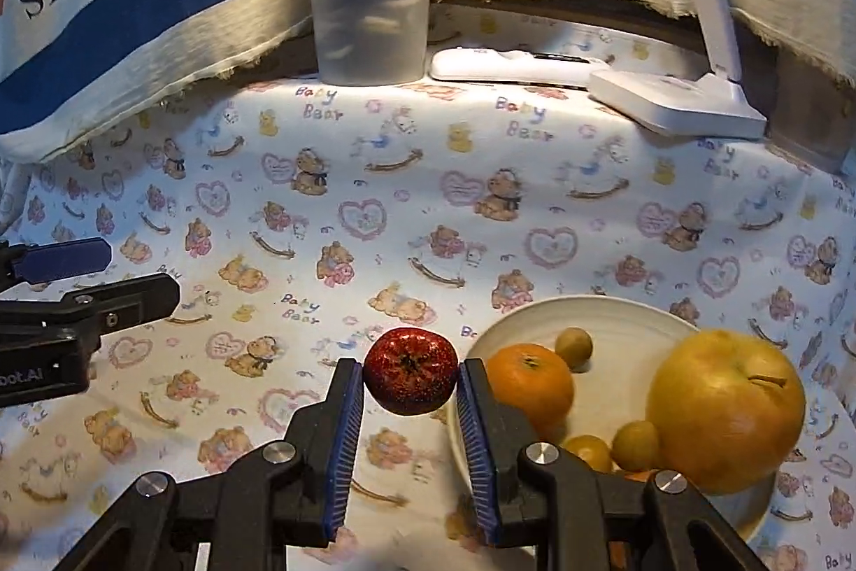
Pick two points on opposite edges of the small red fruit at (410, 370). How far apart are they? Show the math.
Real size ≈ 2.7 cm
Opposite edges: (396, 414), (424, 329)
Apparent size = sqrt((424 - 396)^2 + (414 - 329)^2) = 89 px
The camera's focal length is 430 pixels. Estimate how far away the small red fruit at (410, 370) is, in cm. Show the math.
Distance = focal length * real size / apparent size = 430 * 2.7 / 89 = 13.0 cm
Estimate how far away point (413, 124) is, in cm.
25.6
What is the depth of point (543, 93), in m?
0.257
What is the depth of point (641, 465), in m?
0.157
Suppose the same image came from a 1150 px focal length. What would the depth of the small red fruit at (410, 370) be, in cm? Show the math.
Distance = focal length * real size / apparent size = 1150 * 2.7 / 89 = 34.9 cm
